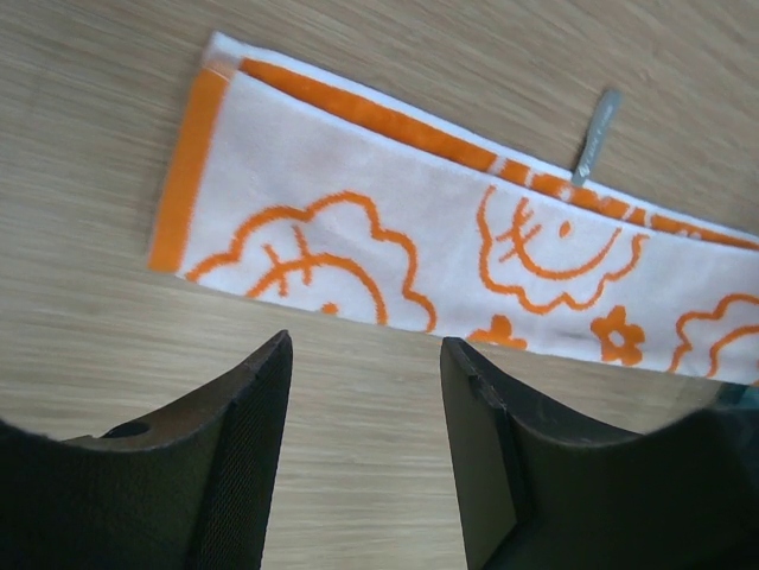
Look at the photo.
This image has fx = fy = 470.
- Is the gripper to the left of the small grey tag in the image? (Y/N)
- Y
- Camera-to-small grey tag range? Roughly is fine. Don't use digits.
- thirty-one centimetres
